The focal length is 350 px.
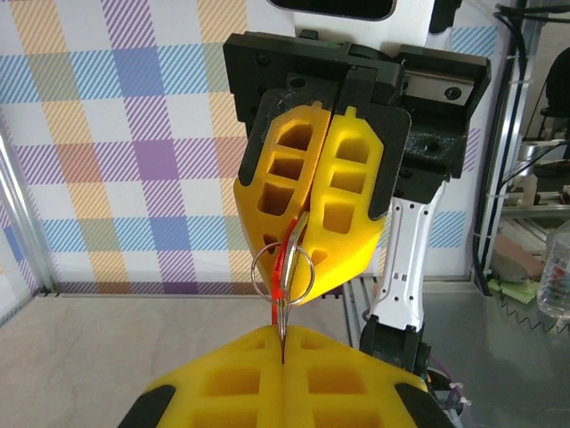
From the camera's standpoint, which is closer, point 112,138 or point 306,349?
point 306,349

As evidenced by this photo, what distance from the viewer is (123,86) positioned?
2.265 feet

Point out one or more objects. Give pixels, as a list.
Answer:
- keyring (282, 272)

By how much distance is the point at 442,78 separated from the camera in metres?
0.130

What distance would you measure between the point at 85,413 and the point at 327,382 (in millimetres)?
611

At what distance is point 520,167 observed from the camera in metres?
0.672

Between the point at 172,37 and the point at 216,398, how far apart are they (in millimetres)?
711

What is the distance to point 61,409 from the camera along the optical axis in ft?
1.764

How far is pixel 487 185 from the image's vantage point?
68.8cm

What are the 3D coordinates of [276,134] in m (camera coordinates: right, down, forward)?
(-0.001, -0.027, 0.119)

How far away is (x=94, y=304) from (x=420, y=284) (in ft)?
2.280

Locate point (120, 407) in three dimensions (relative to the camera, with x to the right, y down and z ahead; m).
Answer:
(-0.247, 0.297, 0.536)

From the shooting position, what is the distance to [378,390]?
0.062 m

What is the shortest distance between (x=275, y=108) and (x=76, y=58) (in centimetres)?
72.8

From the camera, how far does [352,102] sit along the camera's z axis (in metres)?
0.118

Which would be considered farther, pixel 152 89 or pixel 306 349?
pixel 152 89

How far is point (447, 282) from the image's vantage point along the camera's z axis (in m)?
0.782

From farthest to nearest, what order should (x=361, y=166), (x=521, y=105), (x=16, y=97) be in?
(x=16, y=97)
(x=521, y=105)
(x=361, y=166)
